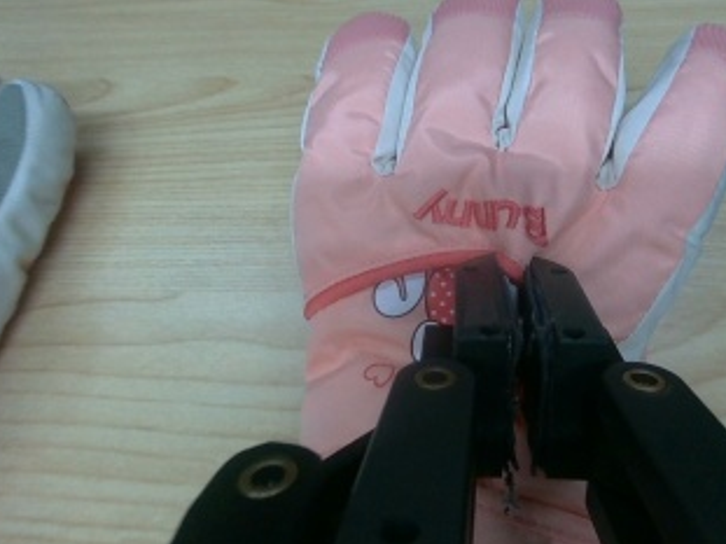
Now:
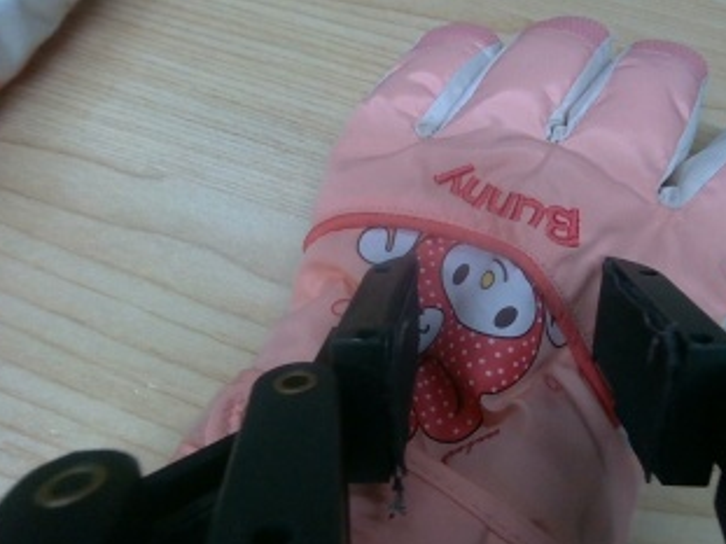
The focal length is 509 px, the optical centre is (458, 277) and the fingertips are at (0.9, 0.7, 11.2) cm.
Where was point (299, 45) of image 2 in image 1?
[253, 155]
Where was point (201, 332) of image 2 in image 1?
[246, 406]
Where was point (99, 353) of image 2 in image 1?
[171, 448]
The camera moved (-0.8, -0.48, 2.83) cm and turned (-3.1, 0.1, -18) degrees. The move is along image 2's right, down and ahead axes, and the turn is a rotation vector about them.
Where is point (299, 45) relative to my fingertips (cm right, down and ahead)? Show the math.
Match in image 1: (253, 155)
Lens distortion: small
With the camera's turn undone = (253, 155) rotated by (3.1, -0.1, 18) degrees = (301, 67)
Parallax in y = 67 - 45 = 22 px
Pixels from centre = 67 - 277 = -210 px
Depth = (focal length * move down - pixels from centre * move ahead) / parallax = (509 * (-0.48) - (-210) * 2.83) / 22 = (-244.32 - (-594.3)) / 22 = 349.98 / 22 = 15.9 cm
Right of the camera = (x - centre x) * depth / focal length = (299 - 458) * 15.9 / 509 = -5.0 cm
Down from the camera = (y - centre y) * depth / focal length = (45 - 277) * 15.9 / 509 = -7.2 cm
Offset = (right, down, depth) - fingertips = (-5.0, -7.2, 15.9) - (0.9, 0.7, 11.2) = (-5.9, -7.9, 4.7) cm
Is that point where the fingertips would close? no
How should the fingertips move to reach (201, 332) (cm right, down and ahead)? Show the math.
Match in image 1: (246, 406)
Lens distortion: small
With the camera's turn undone = (246, 406) rotated by (3.1, -0.1, 18) degrees = (222, 307)
Parallax in y = 307 - 332 = -25 px
Pixels from centre = 307 - 277 = 30 px
Depth = (focal length * move down - pixels from centre * move ahead) / parallax = (509 * (-0.48) - 30 * 2.83) / (-25) = (-244.32 - 84.9) / (-25) = -329.22 / (-25) = 13.2 cm
Right of the camera = (x - centre x) * depth / focal length = (201 - 458) * 13.2 / 509 = -6.7 cm
Down from the camera = (y - centre y) * depth / focal length = (332 - 277) * 13.2 / 509 = 1.4 cm
Offset = (right, down, depth) - fingertips = (-6.7, 1.4, 13.2) - (0.9, 0.7, 11.2) = (-7.6, 0.7, 2.0) cm
Is that point where the fingertips would close? no
